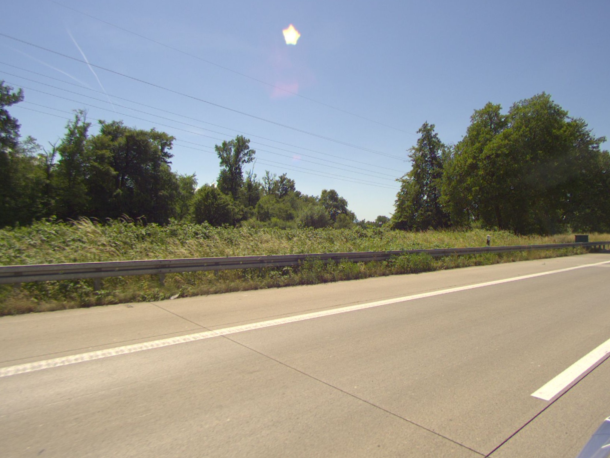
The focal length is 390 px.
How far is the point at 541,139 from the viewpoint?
116ft

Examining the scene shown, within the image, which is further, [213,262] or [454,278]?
[454,278]

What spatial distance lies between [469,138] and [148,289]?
121 feet

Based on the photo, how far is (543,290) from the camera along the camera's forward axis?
9192 mm

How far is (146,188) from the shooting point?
79.0 meters

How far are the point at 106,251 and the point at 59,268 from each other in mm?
2493

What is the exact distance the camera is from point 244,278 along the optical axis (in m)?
10.0

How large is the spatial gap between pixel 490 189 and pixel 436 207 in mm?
11946

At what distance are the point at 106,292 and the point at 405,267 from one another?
9555 mm

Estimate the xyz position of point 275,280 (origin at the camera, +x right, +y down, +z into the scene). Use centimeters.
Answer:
(-76, 128, 1013)

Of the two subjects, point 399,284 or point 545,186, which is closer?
point 399,284

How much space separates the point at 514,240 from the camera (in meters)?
22.7

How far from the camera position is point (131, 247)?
11.2 m

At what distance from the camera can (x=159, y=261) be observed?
28.6ft

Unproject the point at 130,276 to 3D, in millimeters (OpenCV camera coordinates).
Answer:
(-3952, 1031, 8796)

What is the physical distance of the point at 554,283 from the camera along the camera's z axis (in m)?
10.7

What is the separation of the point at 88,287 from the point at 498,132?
3471cm

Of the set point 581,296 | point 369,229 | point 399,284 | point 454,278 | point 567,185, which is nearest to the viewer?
point 581,296

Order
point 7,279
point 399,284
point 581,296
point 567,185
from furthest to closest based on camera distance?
1. point 567,185
2. point 399,284
3. point 581,296
4. point 7,279

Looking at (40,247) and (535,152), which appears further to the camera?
(535,152)

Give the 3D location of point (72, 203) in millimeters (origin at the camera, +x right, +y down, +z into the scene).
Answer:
(-43984, -4605, 73589)

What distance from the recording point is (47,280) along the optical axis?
7.69 metres

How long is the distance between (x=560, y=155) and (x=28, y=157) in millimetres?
81708
